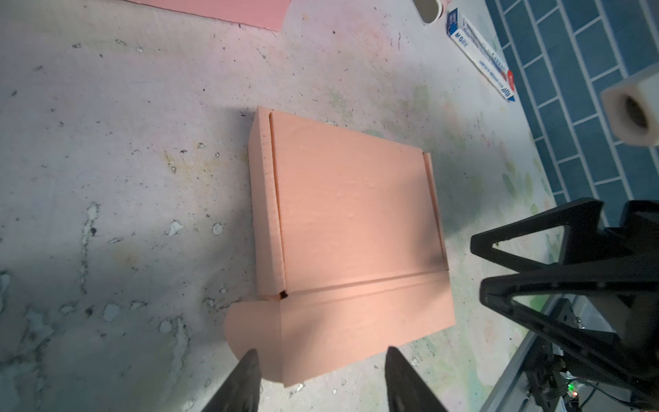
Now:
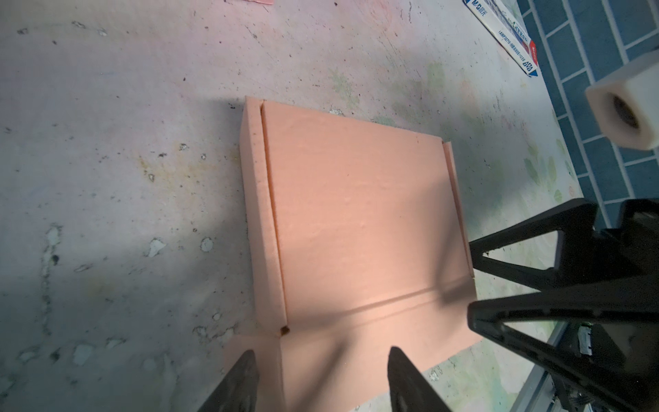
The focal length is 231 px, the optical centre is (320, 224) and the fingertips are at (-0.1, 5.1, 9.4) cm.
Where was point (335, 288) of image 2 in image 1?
[326, 266]
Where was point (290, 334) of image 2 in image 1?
[288, 298]
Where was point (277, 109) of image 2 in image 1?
[283, 117]
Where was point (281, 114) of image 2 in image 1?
[286, 121]
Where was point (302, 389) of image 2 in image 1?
[296, 346]
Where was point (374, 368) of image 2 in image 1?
[356, 337]
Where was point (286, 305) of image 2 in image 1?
[285, 275]
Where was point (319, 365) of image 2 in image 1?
[311, 328]
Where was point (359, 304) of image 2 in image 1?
[346, 280]
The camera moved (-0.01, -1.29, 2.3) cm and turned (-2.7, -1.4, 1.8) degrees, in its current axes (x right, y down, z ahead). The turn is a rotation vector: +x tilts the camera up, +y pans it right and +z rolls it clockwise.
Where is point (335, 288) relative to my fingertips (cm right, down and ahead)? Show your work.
Match in image 1: (326, 266)
Lens distortion: small
Corrected for the turn = (326, 266) rotated by (2.7, 1.4, -1.8) degrees = (333, 255)
Disparity in y = 255 − 288 = -33 px
Pixels from centre = 255 − 224 = 31 px
Depth = (focal length × move down − pixels from centre × move ahead) ÷ disparity = (231 × (-1.29) − 31 × 2.3) ÷ (-33) = (-297.99 − 71.3) ÷ (-33) = -369.29 ÷ (-33) = 11.2 cm
Right of the camera ≈ 0.7 cm
Down from the camera ≈ 2.9 cm
Offset = (right, down, depth) − fingertips = (0.7, 2.9, 11.2) − (-0.1, 5.1, 9.4) = (0.8, -2.2, 1.8) cm
Between the fingers? no
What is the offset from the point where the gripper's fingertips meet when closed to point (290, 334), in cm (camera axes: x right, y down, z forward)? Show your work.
Match in image 1: (288, 298)
Lens distortion: small
Corrected for the turn = (288, 298) rotated by (2.7, 1.4, -1.8) degrees = (296, 287)
Disparity in y = 287 − 334 = -47 px
Pixels from centre = 287 − 224 = 63 px
Depth = (focal length × move down − pixels from centre × move ahead) ÷ disparity = (231 × (-1.29) − 63 × 2.3) ÷ (-47) = (-297.99 − 144.9) ÷ (-47) = -442.89 ÷ (-47) = 9.4 cm
Right of the camera ≈ -1.2 cm
Down from the camera ≈ 4.2 cm
Offset = (right, down, depth) − fingertips = (-1.2, 4.2, 9.4) − (-0.1, 5.1, 9.4) = (-1.1, -0.9, 0.0) cm
Between the fingers? yes
